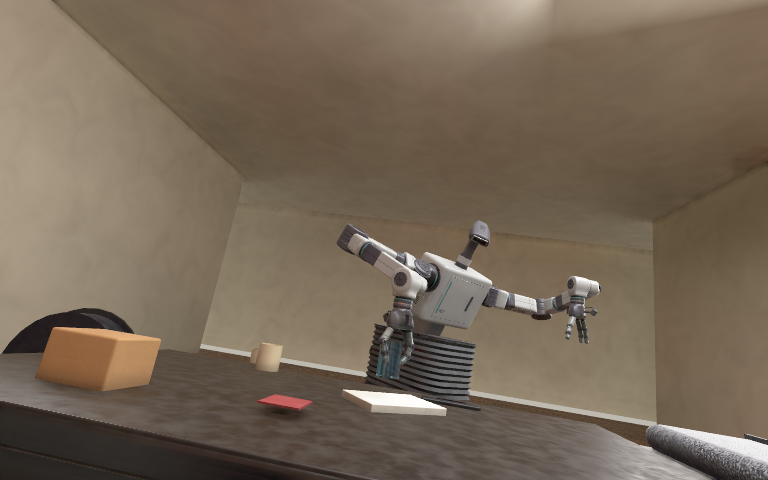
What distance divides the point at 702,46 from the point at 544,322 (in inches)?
195.89

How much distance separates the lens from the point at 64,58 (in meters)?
3.231

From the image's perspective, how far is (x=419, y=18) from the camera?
106.12 inches

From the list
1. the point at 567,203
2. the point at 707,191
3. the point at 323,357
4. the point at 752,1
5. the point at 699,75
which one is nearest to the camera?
the point at 752,1

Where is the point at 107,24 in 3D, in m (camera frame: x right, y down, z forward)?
(-2.360, -1.839, 3.251)

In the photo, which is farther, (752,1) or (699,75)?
(699,75)

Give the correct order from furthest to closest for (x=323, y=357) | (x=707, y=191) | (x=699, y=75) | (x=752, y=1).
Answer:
(x=323, y=357) > (x=707, y=191) > (x=699, y=75) > (x=752, y=1)

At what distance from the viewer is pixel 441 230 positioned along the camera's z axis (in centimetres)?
727.0

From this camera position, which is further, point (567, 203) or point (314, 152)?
point (567, 203)

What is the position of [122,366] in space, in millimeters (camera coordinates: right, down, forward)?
(-556, 269, 810)

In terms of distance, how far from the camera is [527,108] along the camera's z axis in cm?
348.0

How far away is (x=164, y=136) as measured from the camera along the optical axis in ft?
14.696

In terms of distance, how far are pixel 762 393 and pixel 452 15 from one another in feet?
13.919

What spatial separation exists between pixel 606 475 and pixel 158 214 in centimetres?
497.4

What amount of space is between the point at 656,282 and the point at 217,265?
6390 millimetres

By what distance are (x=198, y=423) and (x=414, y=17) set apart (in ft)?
9.284

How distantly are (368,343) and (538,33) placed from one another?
5514 millimetres

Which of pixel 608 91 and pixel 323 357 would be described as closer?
pixel 608 91

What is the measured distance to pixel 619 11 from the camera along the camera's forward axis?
240.8 centimetres

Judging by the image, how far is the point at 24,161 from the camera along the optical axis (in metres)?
3.021

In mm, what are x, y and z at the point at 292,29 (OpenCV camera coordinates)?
(-716, -1647, 2982)

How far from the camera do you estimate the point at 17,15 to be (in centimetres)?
285.1

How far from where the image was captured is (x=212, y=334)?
282.79 inches
